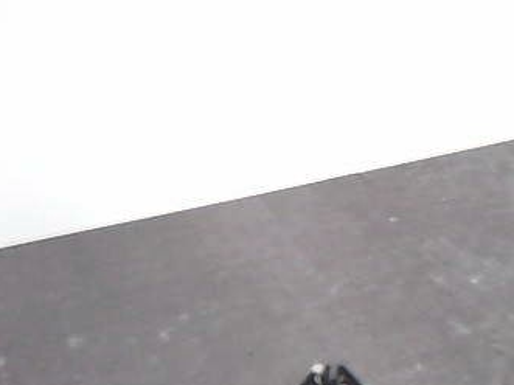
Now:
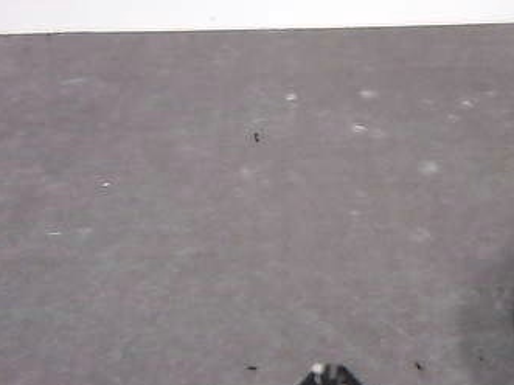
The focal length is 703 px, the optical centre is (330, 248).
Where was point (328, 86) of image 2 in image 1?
[37, 337]
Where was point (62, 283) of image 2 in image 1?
out of view
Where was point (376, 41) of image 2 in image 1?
[78, 257]
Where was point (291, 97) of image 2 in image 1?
[0, 362]
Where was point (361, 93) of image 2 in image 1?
[69, 343]
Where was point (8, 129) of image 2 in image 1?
out of view
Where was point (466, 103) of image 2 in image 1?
[165, 336]
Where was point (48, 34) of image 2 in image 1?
out of view
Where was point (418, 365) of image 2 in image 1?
out of view
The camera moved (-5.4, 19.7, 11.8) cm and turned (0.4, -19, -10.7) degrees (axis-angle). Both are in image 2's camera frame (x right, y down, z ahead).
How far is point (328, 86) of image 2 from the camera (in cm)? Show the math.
In image 1: (37, 337)
Lens distortion: small
With the camera's turn undone = (37, 337) rotated by (-0.4, 19, 10.7) degrees = (273, 304)
Disparity in y = 304 - 86 = 218 px
Pixels from centre = 304 - 248 = 56 px
Depth = (focal length · move down - pixels from centre · move ahead) / disparity = (703 · 19.7 - 56 · 11.8) / 218 = (13849.1 - 660.8) / 218 = 13188.3 / 218 = 60.5 cm
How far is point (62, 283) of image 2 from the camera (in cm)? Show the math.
In image 1: out of view, so can't triangulate
Estimated depth ≈ 36.0 cm
